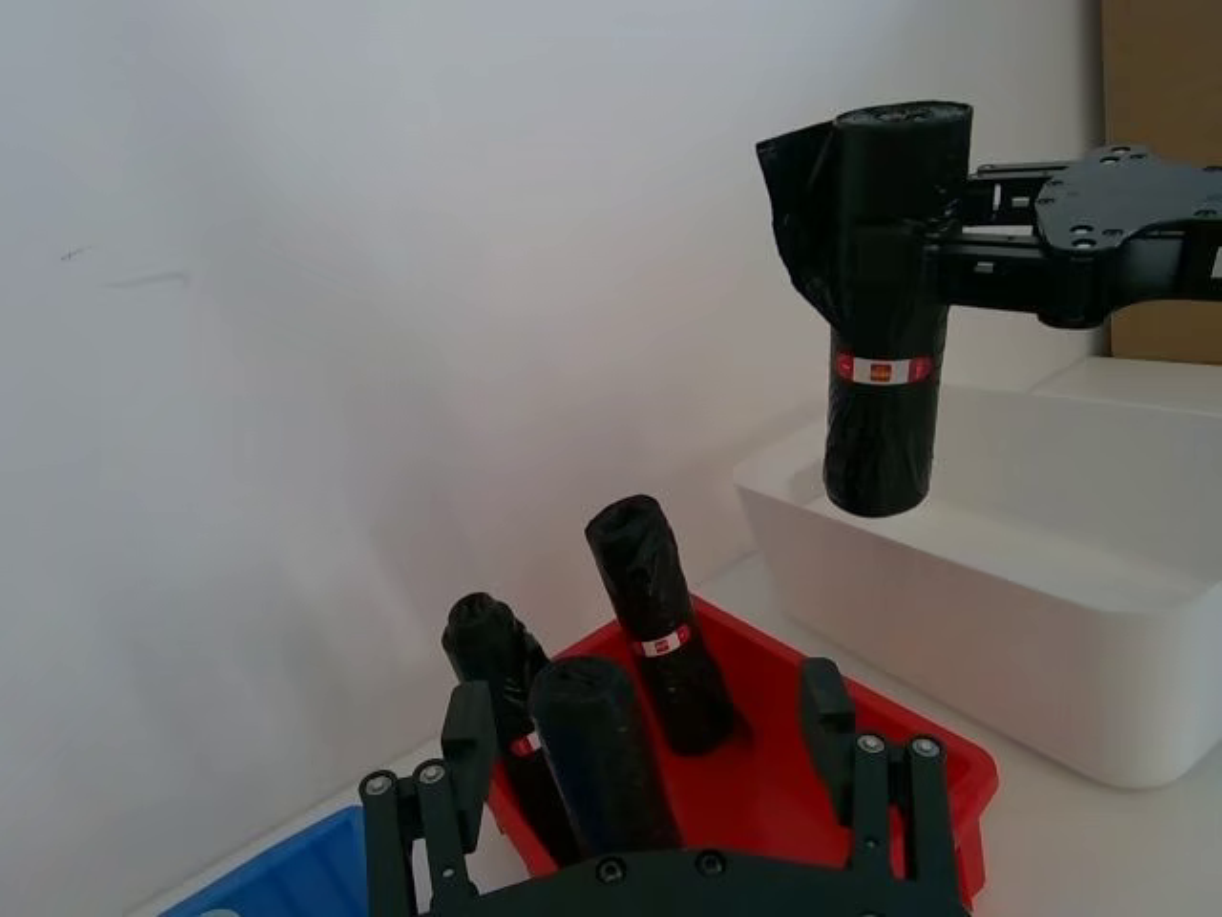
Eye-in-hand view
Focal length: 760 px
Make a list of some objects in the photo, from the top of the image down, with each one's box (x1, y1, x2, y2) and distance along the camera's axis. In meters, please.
- brown cardboard box: [1102, 0, 1222, 363], 0.658 m
- white plastic bin: [735, 359, 1222, 787], 0.497 m
- red plastic bin: [489, 598, 999, 906], 0.412 m
- blue plastic bin: [162, 806, 369, 917], 0.384 m

